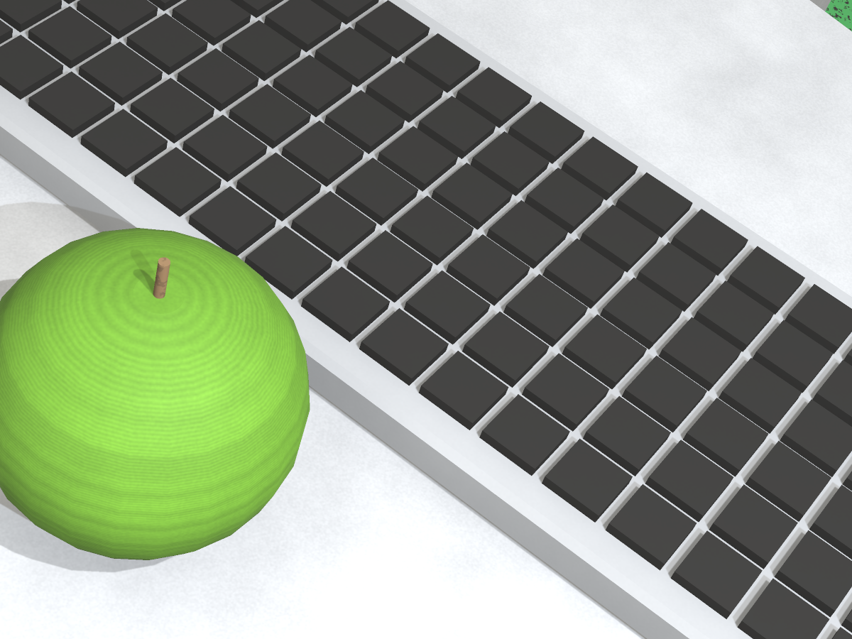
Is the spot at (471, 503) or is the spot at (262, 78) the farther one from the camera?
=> the spot at (262, 78)
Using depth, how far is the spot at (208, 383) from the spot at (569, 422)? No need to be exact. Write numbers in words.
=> eleven centimetres
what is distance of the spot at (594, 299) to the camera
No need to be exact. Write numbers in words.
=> forty-six centimetres
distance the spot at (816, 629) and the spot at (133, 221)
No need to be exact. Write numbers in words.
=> twenty centimetres
